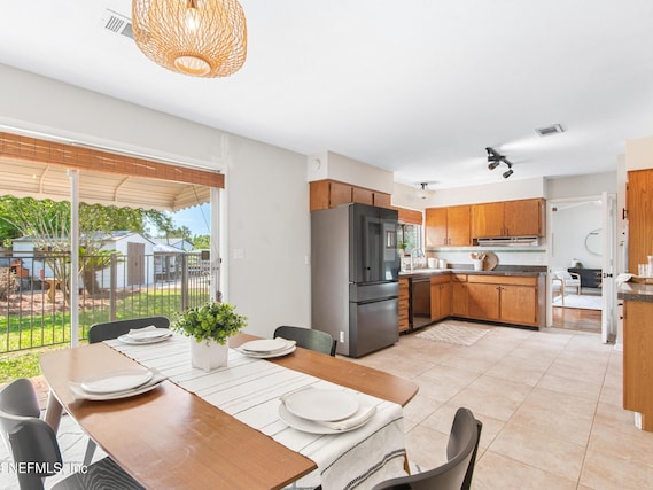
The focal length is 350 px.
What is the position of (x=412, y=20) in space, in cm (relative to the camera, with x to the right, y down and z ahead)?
(45, -119, 183)

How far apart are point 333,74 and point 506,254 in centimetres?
490

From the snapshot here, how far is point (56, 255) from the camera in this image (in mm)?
2644

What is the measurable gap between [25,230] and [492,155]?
4.62 m

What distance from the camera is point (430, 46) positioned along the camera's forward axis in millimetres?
2061

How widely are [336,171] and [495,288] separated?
3.24m

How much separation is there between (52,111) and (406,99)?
2.58m

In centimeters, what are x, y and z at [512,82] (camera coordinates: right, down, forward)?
(133, -117, 248)

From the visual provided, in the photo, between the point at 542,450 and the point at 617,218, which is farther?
the point at 617,218

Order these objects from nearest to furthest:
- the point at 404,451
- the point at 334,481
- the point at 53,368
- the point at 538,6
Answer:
the point at 334,481 < the point at 404,451 < the point at 53,368 < the point at 538,6

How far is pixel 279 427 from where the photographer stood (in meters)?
0.96

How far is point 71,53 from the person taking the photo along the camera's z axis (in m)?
2.14

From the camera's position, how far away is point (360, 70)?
7.69 ft

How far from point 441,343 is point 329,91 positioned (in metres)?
3.36

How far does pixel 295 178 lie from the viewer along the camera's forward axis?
4.16 metres

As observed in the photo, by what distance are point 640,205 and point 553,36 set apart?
2.48 metres

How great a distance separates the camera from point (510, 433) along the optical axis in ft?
7.48

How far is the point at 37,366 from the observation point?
9.35 feet

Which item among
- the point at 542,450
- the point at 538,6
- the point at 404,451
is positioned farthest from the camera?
the point at 542,450

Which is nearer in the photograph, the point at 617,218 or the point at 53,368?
the point at 53,368

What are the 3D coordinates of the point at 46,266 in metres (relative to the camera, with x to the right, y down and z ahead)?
(-2.08, 0.16, 2.62)

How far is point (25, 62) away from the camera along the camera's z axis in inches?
88.5

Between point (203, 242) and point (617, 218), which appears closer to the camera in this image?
point (203, 242)
